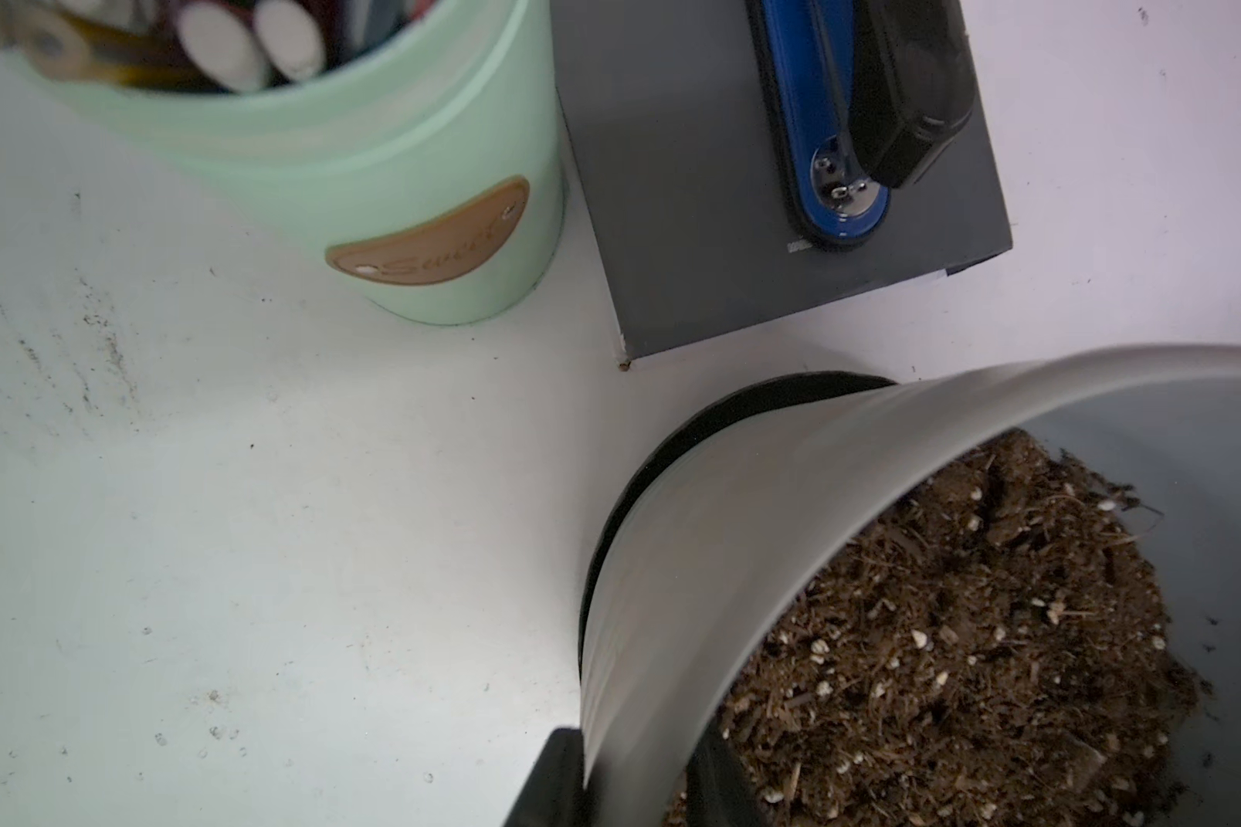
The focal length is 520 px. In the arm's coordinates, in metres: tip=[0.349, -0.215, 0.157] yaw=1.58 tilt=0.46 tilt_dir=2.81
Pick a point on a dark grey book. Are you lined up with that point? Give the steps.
Dark grey book: at (693, 201)
Where the gripper would land: (588, 563)
Offset right in the image ≈ 0.039 m
Offset up in the image ≈ 0.139 m
Image right, in the arm's axes = (cos(yaw), sin(yaw)) = (cos(1.58), sin(1.58)) = (-0.009, 1.000)
Image up, in the arm's axes = (-sin(yaw), cos(yaw)) = (-1.000, -0.009)
Move = offset right × image right + offset up × image up = 0.039 × (-0.009, 1.000) + 0.139 × (-1.000, -0.009) = (-0.139, 0.038) m
New position = tip + move = (0.349, -0.215) + (-0.139, 0.038) = (0.210, -0.177) m
Distance to move = √((-0.139)² + 0.038²) = 0.144 m
Lined up (within 0.02 m)? 0.144 ≥ 0.02, so no
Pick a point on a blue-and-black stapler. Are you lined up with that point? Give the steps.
Blue-and-black stapler: at (829, 120)
Where the gripper would land: (588, 563)
Offset right in the image ≈ 0.088 m
Offset up in the image ≈ 0.164 m
Image right, in the arm's axes = (cos(yaw), sin(yaw)) = (cos(1.58), sin(1.58)) = (-0.009, 1.000)
Image up, in the arm's axes = (-sin(yaw), cos(yaw)) = (-1.000, -0.009)
Move = offset right × image right + offset up × image up = 0.088 × (-0.009, 1.000) + 0.164 × (-1.000, -0.009) = (-0.165, 0.087) m
New position = tip + move = (0.349, -0.215) + (-0.165, 0.087) = (0.184, -0.128) m
Distance to move = √((-0.165)² + 0.087²) = 0.187 m
Lined up (within 0.02 m)? 0.187 ≥ 0.02, so no
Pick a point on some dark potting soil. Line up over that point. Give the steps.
Dark potting soil: at (951, 682)
Where the gripper would land: (588, 563)
Offset right in the image ≈ 0.102 m
Offset up in the image ≈ -0.015 m
Image right, in the arm's axes = (cos(yaw), sin(yaw)) = (cos(1.58), sin(1.58)) = (-0.009, 1.000)
Image up, in the arm's axes = (-sin(yaw), cos(yaw)) = (-1.000, -0.009)
Move = offset right × image right + offset up × image up = 0.102 × (-0.009, 1.000) + (-0.015) × (-1.000, -0.009) = (0.014, 0.102) m
New position = tip + move = (0.349, -0.215) + (0.014, 0.102) = (0.363, -0.113) m
Distance to move = √(0.014² + 0.102²) = 0.103 m
Lined up to begin with (within 0.02 m)? 0.103 ≥ 0.02, so no
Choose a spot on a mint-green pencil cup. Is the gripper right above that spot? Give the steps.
Mint-green pencil cup: at (404, 184)
Where the gripper would land: (588, 563)
Offset right in the image ≈ -0.045 m
Offset up in the image ≈ 0.104 m
Image right, in the arm's axes = (cos(yaw), sin(yaw)) = (cos(1.58), sin(1.58)) = (-0.009, 1.000)
Image up, in the arm's axes = (-sin(yaw), cos(yaw)) = (-1.000, -0.009)
Move = offset right × image right + offset up × image up = -0.045 × (-0.009, 1.000) + 0.104 × (-1.000, -0.009) = (-0.104, -0.046) m
New position = tip + move = (0.349, -0.215) + (-0.104, -0.046) = (0.245, -0.261) m
Distance to move = √((-0.104)² + (-0.046)²) = 0.114 m
Lined up (within 0.02 m)? 0.114 ≥ 0.02, so no
